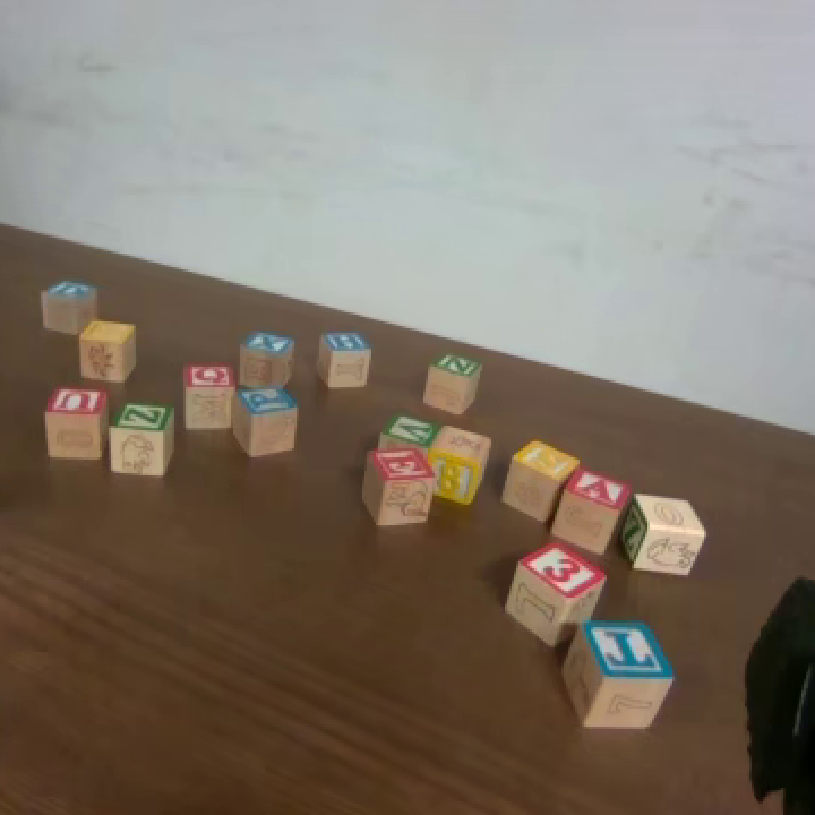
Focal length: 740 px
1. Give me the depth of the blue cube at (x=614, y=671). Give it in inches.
Its depth is about 11 in.
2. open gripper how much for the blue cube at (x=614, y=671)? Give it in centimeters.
4 cm
